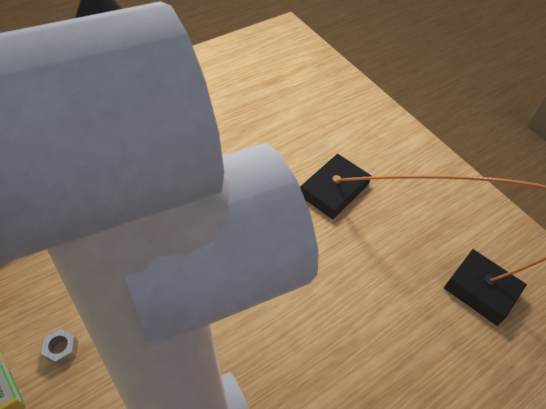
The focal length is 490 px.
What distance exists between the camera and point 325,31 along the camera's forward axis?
239.2cm

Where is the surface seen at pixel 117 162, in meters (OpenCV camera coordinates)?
(-0.061, -0.017, 0.193)

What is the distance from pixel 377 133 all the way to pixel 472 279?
34.2cm

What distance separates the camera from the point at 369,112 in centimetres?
97.3

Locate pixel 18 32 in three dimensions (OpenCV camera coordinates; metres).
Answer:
(-0.106, -0.071, 0.204)

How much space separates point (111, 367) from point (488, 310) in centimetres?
57.6

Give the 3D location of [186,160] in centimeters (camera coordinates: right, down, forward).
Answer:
(-3.6, -1.9, 20.7)

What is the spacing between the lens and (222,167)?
0.714 feet

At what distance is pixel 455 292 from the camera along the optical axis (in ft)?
2.400

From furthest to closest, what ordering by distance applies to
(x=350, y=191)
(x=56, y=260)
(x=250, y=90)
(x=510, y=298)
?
(x=250, y=90), (x=350, y=191), (x=510, y=298), (x=56, y=260)

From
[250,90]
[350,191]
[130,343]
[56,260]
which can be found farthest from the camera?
[250,90]

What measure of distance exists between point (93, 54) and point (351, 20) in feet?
8.103

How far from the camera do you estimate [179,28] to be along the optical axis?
0.203 metres

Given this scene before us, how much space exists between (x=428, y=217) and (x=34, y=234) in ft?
2.368

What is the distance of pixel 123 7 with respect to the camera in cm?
242.5

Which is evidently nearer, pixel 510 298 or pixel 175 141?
pixel 175 141

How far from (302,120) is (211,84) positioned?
0.206m

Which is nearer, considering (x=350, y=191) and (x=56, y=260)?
(x=56, y=260)

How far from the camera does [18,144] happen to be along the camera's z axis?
0.179 meters

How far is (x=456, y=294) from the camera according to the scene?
0.733 meters

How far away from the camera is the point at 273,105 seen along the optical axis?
970mm
